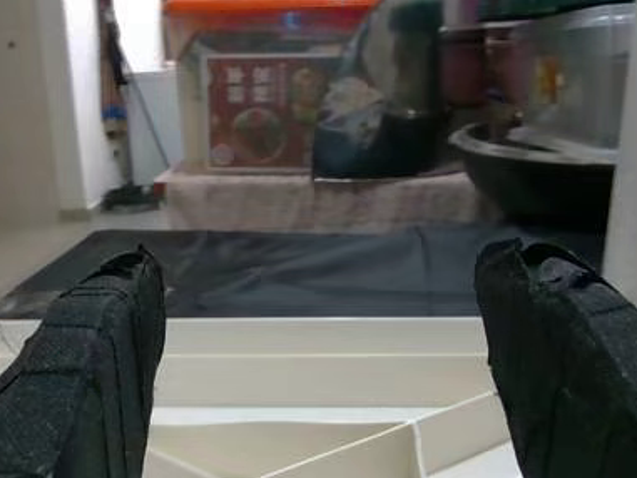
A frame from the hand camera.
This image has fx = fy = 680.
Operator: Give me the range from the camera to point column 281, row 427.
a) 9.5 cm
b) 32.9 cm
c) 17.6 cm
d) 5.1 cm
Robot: b
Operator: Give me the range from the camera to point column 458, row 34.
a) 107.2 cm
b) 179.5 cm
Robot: a
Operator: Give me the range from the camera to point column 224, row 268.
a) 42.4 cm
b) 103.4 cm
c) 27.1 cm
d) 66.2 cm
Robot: d
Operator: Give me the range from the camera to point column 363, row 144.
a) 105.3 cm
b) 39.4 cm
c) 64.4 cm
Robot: a
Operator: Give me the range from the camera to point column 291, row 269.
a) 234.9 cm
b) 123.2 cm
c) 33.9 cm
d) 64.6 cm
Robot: d
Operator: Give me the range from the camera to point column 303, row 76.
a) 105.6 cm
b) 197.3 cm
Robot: a
